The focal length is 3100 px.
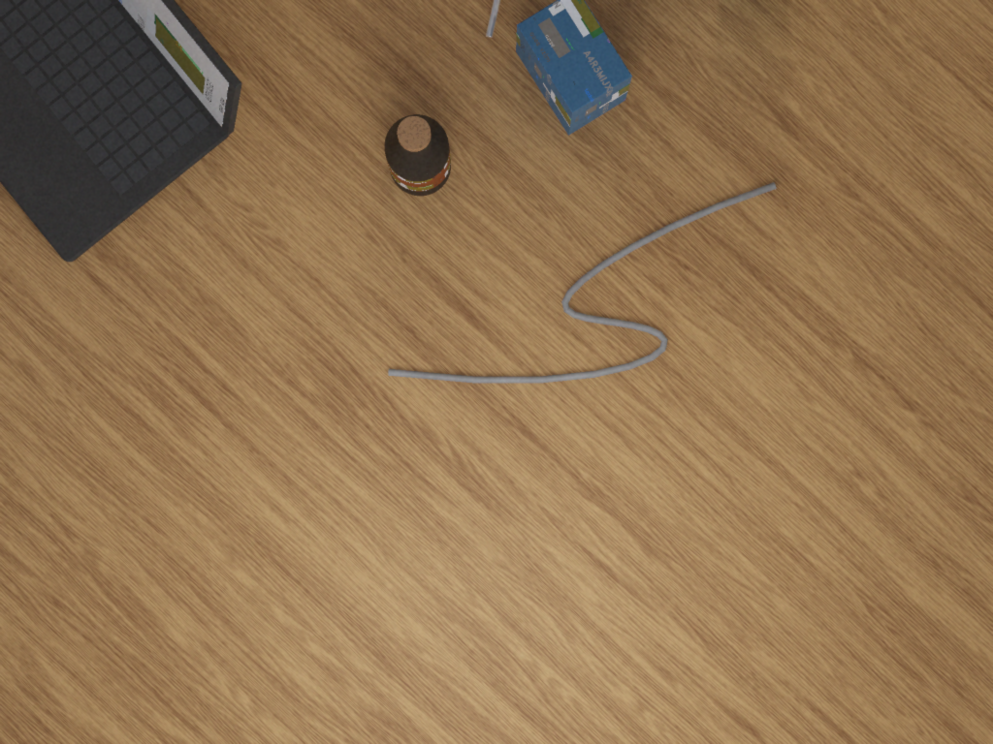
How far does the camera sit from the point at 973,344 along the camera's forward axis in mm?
2997

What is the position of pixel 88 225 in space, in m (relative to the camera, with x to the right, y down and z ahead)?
(-0.394, -0.142, 2.992)

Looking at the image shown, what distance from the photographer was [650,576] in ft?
9.787

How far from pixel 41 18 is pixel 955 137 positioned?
89.5 cm

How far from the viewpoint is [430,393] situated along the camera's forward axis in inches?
117.87

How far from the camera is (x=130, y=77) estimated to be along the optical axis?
299.9 centimetres

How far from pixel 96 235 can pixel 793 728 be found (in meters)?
0.822

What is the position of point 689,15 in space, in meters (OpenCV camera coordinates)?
(0.188, -0.348, 3.016)

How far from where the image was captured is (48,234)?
9.814ft

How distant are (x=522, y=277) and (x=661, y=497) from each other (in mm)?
252

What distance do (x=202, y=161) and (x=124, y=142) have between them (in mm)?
77

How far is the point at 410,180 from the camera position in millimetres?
2888

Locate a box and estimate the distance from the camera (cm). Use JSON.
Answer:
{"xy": [572, 62], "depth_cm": 285.8}

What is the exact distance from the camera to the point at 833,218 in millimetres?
3004

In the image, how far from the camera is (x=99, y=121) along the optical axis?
9.832 ft
